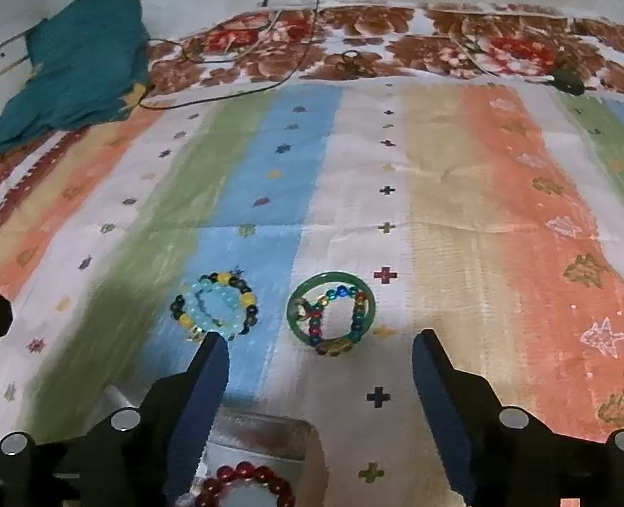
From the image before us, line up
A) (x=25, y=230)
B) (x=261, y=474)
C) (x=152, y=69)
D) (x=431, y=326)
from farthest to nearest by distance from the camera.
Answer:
(x=152, y=69), (x=25, y=230), (x=431, y=326), (x=261, y=474)

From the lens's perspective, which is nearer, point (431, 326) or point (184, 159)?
point (431, 326)

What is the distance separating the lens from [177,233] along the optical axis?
1.415ft

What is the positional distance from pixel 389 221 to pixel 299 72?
1.612 feet

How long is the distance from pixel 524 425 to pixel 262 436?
0.18 m

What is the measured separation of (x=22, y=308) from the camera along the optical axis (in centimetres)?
37.1

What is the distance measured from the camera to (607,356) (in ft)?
0.82

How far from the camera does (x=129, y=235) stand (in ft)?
1.44

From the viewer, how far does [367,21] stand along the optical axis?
32.25 inches

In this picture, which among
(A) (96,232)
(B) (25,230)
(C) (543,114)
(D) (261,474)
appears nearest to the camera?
(D) (261,474)

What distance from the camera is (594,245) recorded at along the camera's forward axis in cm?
33.0

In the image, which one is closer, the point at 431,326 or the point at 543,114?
the point at 431,326

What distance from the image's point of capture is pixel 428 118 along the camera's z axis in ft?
1.81

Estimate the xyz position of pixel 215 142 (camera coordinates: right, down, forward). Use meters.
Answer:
(-0.144, -0.164, 0.576)

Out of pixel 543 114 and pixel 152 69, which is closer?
pixel 543 114

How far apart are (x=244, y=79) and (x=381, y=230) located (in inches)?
21.35

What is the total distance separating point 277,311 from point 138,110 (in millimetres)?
619

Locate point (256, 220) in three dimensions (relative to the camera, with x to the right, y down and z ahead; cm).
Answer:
(-5.9, -3.4, 42.7)

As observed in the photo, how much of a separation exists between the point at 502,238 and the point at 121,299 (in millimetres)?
373

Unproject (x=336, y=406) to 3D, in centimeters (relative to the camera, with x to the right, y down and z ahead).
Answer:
(1.6, 10.6, 26.6)

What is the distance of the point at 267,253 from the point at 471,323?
0.20 metres

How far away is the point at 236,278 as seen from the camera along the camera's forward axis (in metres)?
0.37

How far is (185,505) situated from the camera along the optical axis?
219mm
